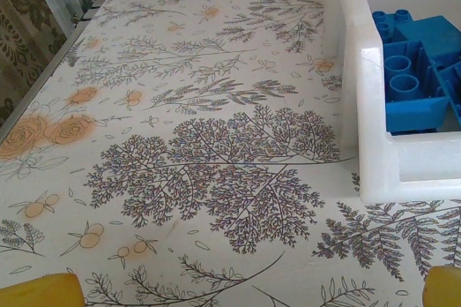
How long is a straight line from the fingertips to the white tray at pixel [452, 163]? No need to be exact.
The gap is 103 millimeters.

